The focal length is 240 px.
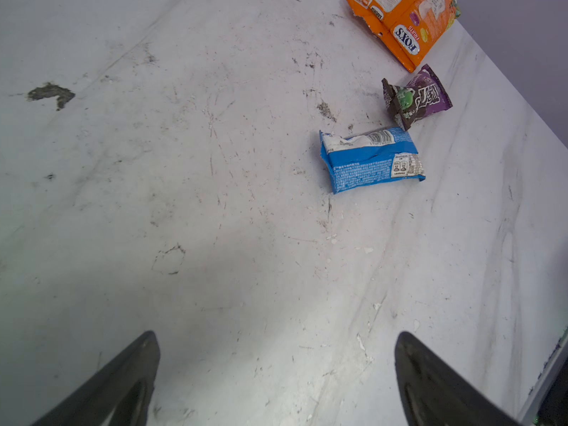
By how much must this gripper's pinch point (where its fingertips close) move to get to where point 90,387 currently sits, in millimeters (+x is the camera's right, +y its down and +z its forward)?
(-51, -4, -28)

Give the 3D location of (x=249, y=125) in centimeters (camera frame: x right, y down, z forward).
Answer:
(-3.5, -8.3, 24.0)

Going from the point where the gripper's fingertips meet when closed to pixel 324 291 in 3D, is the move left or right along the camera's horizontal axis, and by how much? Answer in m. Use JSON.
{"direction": "right", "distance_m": 0.038}

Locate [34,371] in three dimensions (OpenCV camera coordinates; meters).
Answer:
(-0.154, 0.091, 0.146)

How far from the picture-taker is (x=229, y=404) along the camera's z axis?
16.7 cm

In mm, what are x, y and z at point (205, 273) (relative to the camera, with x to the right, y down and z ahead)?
(-62, 44, 188)

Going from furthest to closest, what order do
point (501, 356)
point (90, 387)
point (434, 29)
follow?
1. point (434, 29)
2. point (501, 356)
3. point (90, 387)

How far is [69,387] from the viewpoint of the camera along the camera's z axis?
0.148 meters

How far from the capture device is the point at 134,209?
7.42 inches

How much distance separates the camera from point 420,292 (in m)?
0.233

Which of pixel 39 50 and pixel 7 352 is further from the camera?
pixel 39 50

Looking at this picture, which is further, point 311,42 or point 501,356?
point 311,42

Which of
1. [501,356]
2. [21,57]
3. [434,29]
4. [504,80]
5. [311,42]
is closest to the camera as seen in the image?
[21,57]

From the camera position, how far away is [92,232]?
17.6 cm

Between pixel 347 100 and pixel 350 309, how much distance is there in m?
0.219

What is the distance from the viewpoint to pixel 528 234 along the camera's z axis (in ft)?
0.969

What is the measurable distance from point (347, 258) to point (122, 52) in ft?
0.933

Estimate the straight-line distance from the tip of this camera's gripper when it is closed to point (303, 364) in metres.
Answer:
0.111

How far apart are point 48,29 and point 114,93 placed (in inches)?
3.43

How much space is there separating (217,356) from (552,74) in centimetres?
62.7

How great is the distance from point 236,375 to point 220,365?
0.044 ft

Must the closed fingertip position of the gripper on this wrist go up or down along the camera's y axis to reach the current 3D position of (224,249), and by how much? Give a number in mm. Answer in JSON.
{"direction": "up", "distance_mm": 21}

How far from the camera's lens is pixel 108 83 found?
0.214 metres

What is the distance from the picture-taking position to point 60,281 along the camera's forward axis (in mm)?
163

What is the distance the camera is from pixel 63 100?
199 millimetres

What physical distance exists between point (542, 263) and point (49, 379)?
1.539 ft
